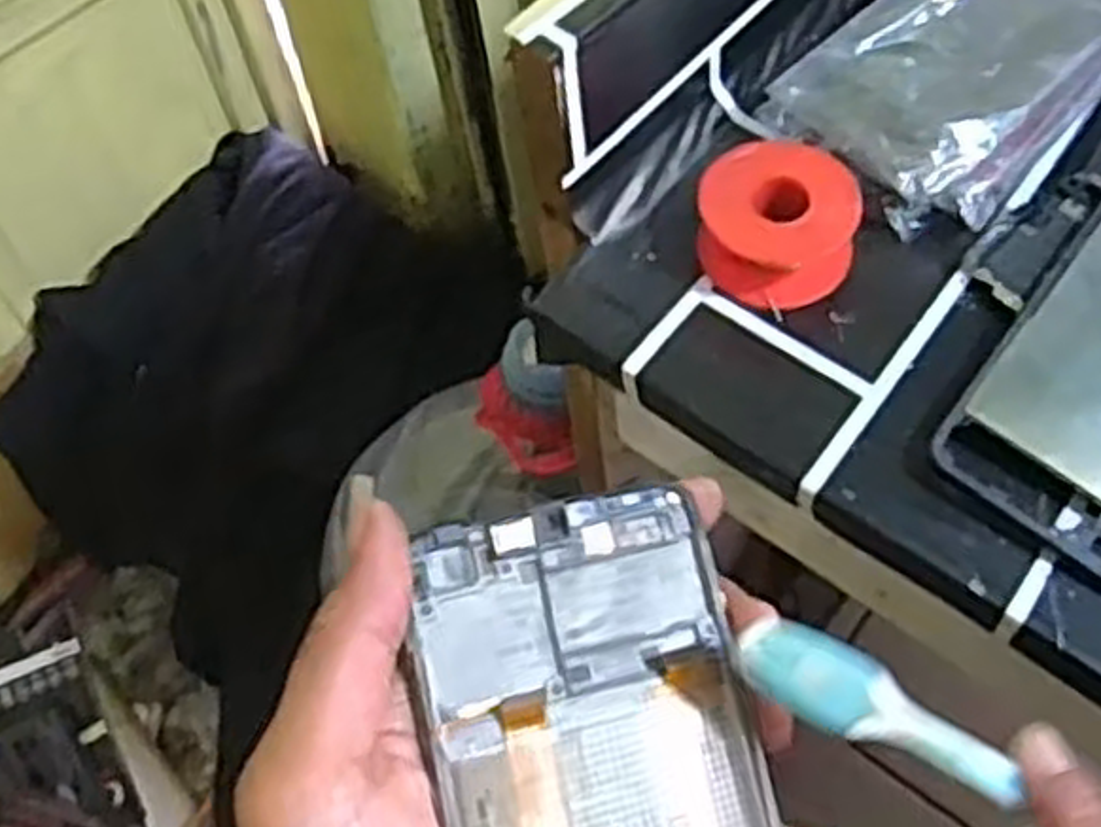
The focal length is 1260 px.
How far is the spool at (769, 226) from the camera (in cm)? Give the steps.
Opposite edges: (779, 140), (779, 314)
Physical size ~ 5.9 cm
Size in pixels = 314 - 140 = 174 px
Depth = focal length * physical size / size in pixels = 1260 * 5.9 / 174 = 42.7 cm
